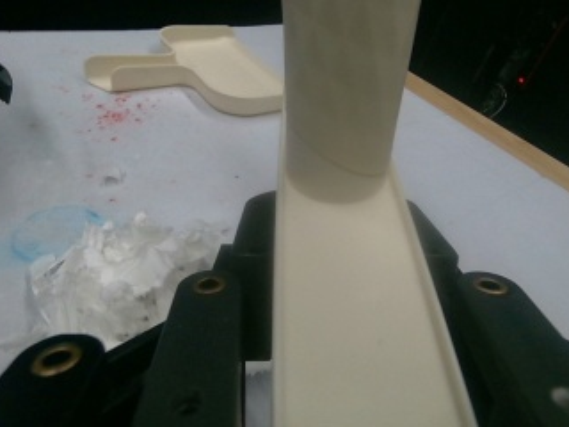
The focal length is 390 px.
Q: Is the surface at (168, 64) or the surface at (221, 328) the nearer one?
A: Closer: the surface at (221, 328)
Q: What is the distance between the camera and the surface at (189, 86)? A rough figure will do.
A: Looks like 368 mm.
Q: Which is nearest the camera out of the surface at (4, 312) and the surface at (420, 152)?
A: Pretty sure it's the surface at (4, 312).
Q: How far from the surface at (221, 328) is the surface at (420, 152)? A rough figure will do.
A: About 329 mm apart.
Q: camera to the surface at (470, 351) longer than camera to the surface at (111, 98)?
A: No.
